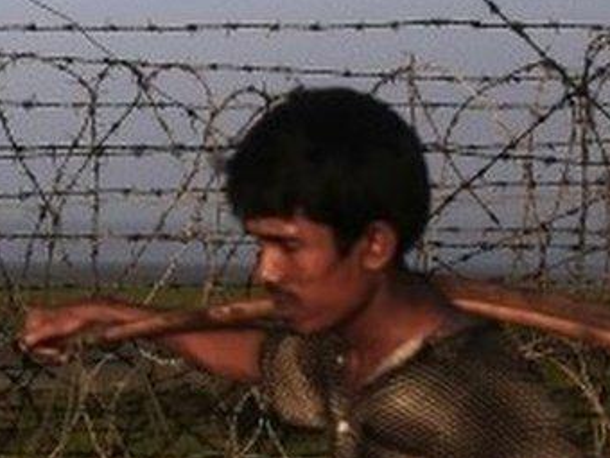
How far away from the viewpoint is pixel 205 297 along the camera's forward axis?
659cm

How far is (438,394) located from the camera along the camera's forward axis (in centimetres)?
330

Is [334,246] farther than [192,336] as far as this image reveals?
No

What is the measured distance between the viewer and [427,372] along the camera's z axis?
3.32 metres

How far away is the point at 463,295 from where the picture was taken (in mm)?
3647

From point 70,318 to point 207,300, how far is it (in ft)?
9.13

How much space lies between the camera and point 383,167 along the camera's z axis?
129 inches

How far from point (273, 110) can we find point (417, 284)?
0.93 ft

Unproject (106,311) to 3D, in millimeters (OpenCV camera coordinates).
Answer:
(-276, 115, 3873)

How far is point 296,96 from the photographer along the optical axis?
3373 mm

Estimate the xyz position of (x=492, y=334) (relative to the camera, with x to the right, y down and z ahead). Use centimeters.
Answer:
(23, 13, 337)

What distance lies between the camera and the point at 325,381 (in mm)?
3623

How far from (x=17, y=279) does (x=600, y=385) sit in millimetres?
1569

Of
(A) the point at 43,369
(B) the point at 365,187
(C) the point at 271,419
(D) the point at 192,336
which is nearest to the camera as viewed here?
(B) the point at 365,187

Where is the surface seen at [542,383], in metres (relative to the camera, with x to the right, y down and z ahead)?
(0.28, 0.18, 3.31)

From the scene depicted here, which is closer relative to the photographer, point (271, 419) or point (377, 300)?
point (377, 300)

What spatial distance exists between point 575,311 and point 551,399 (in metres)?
0.37

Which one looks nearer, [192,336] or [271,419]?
[192,336]

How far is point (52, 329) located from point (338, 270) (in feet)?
2.05

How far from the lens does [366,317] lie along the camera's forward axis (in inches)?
134

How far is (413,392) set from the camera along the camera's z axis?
3319mm

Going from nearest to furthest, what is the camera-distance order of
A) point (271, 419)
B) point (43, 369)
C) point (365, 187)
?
point (365, 187), point (43, 369), point (271, 419)

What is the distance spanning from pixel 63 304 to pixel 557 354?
10.4ft
